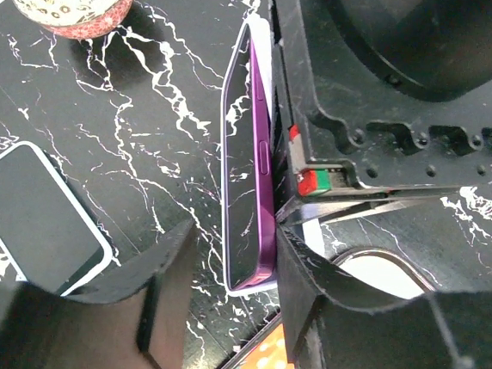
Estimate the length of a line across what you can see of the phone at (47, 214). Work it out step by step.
Physical span: about 7.7 cm
Opposite edges: (3, 247), (74, 196)
Apparent span = sqrt((74 - 3)^2 + (247 - 196)^2) = 87 px
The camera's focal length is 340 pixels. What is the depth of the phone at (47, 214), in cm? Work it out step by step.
Distance from the camera = focal length * physical span / apparent span = 340 * 7.7 / 87 = 30.1 cm
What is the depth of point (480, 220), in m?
0.296
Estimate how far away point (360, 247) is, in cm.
29.1
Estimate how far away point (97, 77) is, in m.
0.348
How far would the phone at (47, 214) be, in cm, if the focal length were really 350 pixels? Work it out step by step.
Distance from the camera = focal length * physical span / apparent span = 350 * 7.7 / 87 = 31.0 cm
